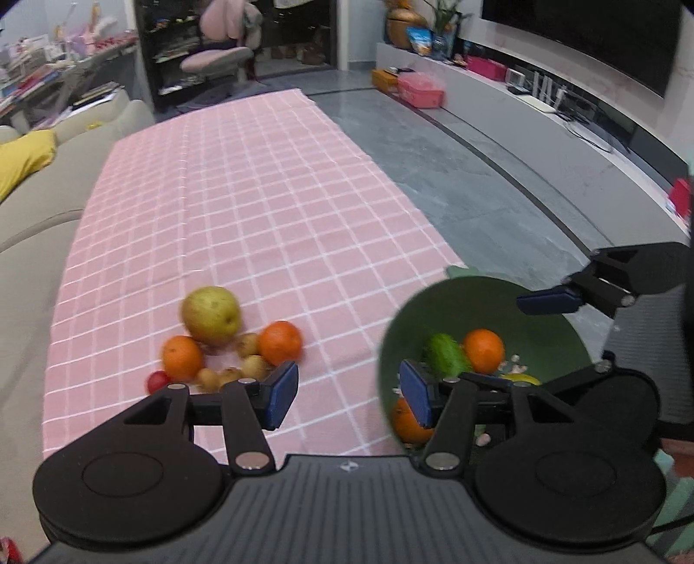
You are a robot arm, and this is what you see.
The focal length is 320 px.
Q: At what distance from the camera does the office chair near x=216, y=57 appear? Tell me briefly.
A: Roughly 151.7 centimetres from the viewpoint.
Q: At what distance from the camera does the bowl near x=477, y=299 appear? Tell me briefly.
A: Roughly 28.9 centimetres from the viewpoint.
Q: At what distance from the camera does the long shelf near x=540, y=117 appear? Tell me briefly.
A: Roughly 118.2 centimetres from the viewpoint.
Q: At what distance from the camera does the grey floor near x=456, y=173 appear? Tell me briefly.
A: Roughly 130.4 centimetres from the viewpoint.
Q: At what distance from the camera does the pear near x=211, y=314 appear? Tell me briefly.
A: Roughly 28.9 centimetres from the viewpoint.
Q: At what distance from the camera does the point at x=81, y=383 appear? Tell me briefly.
A: Roughly 28.3 centimetres from the viewpoint.
